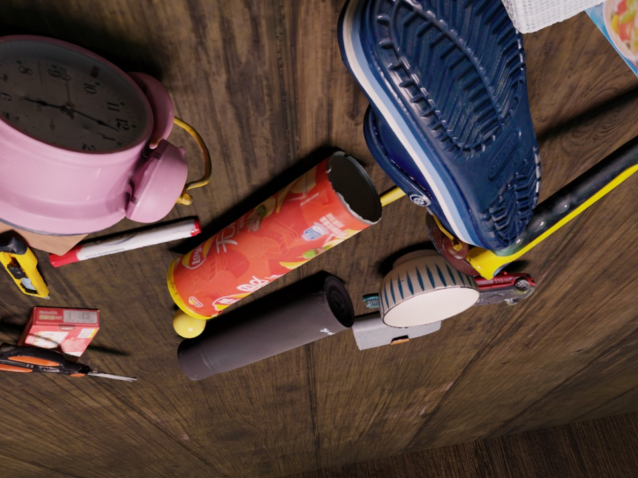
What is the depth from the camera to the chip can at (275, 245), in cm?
56.4
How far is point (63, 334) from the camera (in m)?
0.738
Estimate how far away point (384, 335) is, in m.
0.897
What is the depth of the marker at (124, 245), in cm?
57.5
